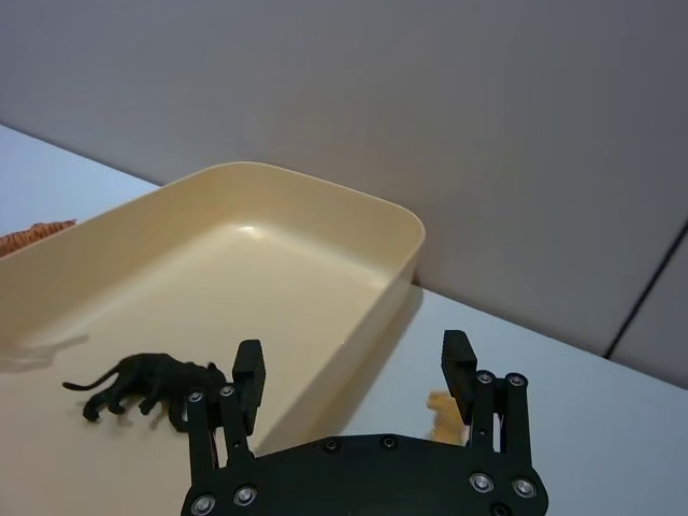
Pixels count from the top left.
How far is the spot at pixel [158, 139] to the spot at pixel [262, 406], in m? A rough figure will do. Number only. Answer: 0.38
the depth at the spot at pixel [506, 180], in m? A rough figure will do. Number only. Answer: 0.36
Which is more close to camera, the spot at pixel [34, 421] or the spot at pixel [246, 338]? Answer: spot at pixel [34, 421]
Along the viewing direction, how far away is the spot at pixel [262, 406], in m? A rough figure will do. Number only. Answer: 0.32
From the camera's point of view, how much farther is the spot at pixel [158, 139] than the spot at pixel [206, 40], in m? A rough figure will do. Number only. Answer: 0.11
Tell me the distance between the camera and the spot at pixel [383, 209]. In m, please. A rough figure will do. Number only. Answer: 0.41
